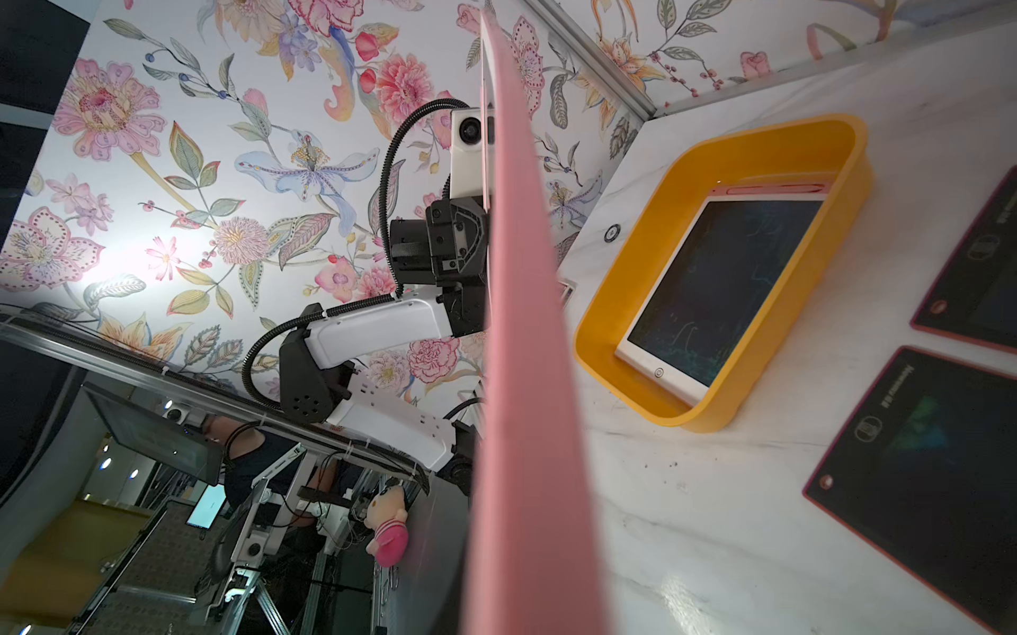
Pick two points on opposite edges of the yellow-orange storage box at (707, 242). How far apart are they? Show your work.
Physical span ≈ 24.2 cm
Endpoints: (646, 206), (807, 301)
Span in pixels = √((807 − 646)² + (301 − 206)²) = 187 px
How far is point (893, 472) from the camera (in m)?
0.271
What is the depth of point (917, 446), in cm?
26.7
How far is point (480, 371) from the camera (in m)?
0.958
